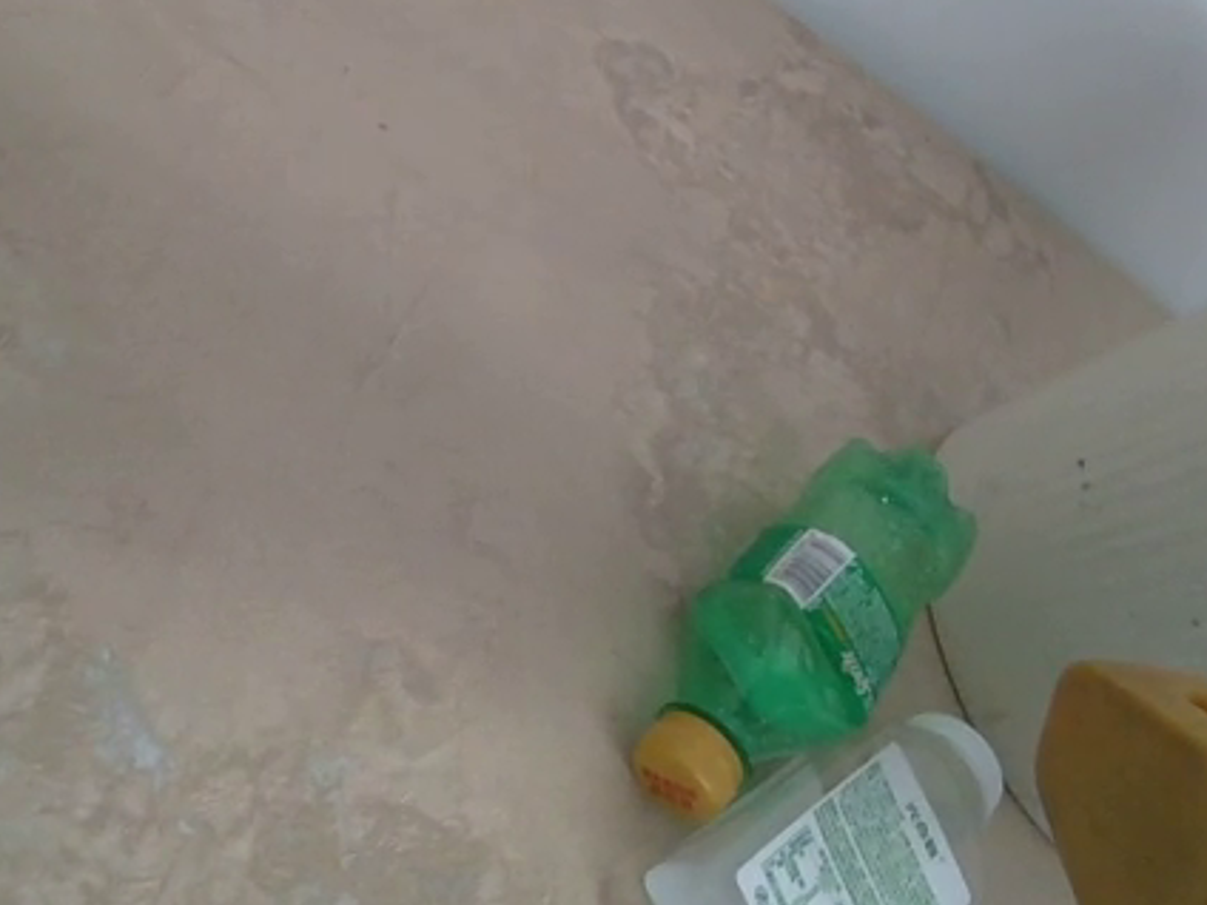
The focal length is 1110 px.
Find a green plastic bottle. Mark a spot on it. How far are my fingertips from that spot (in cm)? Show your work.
Where the fingertips would meet: at (479, 722), depth ≈ 9.4 cm
Green plastic bottle: at (795, 638), depth ≈ 34.4 cm
Forward = object depth - fingertip depth = 34.4 - 9.4 = 25.0 cm
Right of the fingertips ≈ 10.1 cm
Down from the fingertips ≈ 6.6 cm
Straight-line distance = √(forward² + right² + down²) = √(25.0² + 10.1² + 6.6²) = 27.8 cm
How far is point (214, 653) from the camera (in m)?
0.283
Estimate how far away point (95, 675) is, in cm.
26.3
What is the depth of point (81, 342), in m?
0.299
